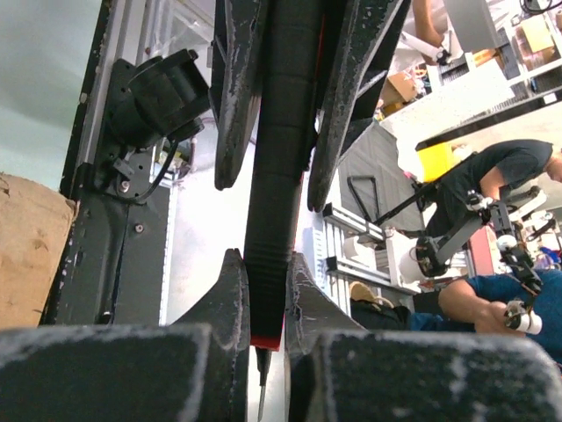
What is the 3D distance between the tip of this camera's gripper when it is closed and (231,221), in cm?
46.8

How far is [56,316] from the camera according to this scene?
37.4cm

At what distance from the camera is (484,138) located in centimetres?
404.5

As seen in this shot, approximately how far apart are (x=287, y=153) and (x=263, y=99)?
0.019m

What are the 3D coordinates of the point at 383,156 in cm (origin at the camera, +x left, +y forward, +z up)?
(-97.3, 361.5, 52.4)

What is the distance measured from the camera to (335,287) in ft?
2.605

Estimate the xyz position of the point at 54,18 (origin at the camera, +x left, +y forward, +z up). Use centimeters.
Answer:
(28.2, 46.1, 23.9)

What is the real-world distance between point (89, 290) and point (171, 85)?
0.237 metres

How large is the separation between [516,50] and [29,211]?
4.369m

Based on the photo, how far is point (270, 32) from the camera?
12.2 centimetres

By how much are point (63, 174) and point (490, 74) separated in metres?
3.944

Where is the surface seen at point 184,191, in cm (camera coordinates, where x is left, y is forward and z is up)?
(14.1, 55.1, 2.9)

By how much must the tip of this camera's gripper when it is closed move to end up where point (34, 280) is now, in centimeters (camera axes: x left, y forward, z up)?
(11.9, 3.7, -1.7)

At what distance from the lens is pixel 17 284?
17.8 centimetres

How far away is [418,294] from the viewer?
1096mm

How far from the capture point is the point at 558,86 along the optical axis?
140.47 inches

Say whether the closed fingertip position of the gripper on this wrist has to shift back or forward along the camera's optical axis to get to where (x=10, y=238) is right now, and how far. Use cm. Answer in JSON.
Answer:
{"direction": "forward", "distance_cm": 2.9}

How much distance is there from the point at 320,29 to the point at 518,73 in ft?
14.118

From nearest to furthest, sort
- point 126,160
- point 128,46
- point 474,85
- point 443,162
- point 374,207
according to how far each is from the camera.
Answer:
point 126,160
point 128,46
point 374,207
point 474,85
point 443,162

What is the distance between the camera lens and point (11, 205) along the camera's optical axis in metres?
0.181

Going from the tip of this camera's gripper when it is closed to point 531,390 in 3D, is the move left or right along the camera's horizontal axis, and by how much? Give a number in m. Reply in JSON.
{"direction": "right", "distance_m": 0.026}

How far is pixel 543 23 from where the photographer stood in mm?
3408

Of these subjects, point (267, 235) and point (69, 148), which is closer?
point (267, 235)

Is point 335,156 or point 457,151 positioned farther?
point 457,151

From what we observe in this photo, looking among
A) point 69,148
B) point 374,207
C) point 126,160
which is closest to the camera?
point 69,148

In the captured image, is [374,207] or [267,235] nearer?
[267,235]

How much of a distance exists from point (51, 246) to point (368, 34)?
18.4 centimetres
